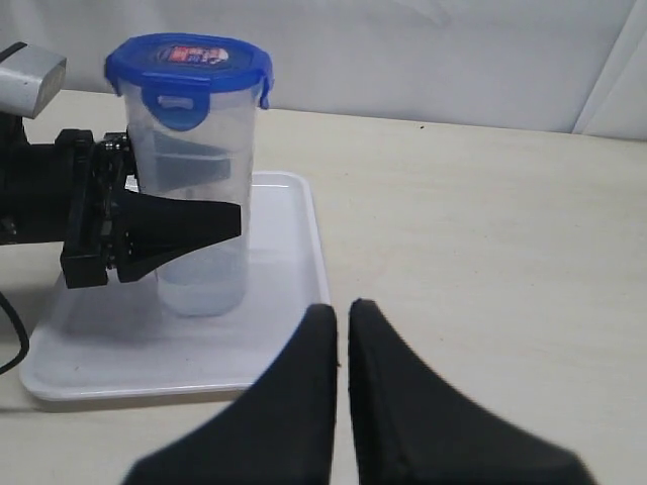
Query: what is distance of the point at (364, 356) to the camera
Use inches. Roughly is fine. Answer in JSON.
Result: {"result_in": 3}
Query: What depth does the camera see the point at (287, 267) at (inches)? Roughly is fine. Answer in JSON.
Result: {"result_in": 17}
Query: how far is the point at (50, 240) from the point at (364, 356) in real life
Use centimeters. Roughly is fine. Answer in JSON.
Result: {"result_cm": 26}
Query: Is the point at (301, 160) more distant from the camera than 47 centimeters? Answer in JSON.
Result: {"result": true}
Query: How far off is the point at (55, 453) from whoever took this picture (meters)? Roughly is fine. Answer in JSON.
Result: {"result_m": 0.28}
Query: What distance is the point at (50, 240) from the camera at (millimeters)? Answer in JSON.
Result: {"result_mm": 286}
